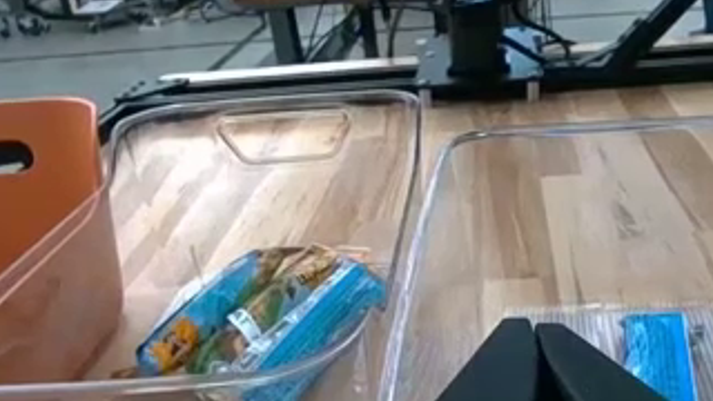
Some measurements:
Give me the depth of the spot at pixel column 284, row 232. Answer: I'd estimate 20.5 inches.
Going by depth from the camera, is the spot at pixel column 250, row 364 the nearer one relative to the spot at pixel column 435, row 5? Answer: Yes.
Estimate the camera's range to the spot at pixel column 188, row 12. Answer: Looks like 203.4 inches.
For this image, determine the depth of the spot at pixel column 139, row 219. Answer: It's 23.0 inches away.
In this image, which is closer: the spot at pixel column 137, row 288 or the spot at pixel column 188, row 221? Answer: the spot at pixel column 137, row 288
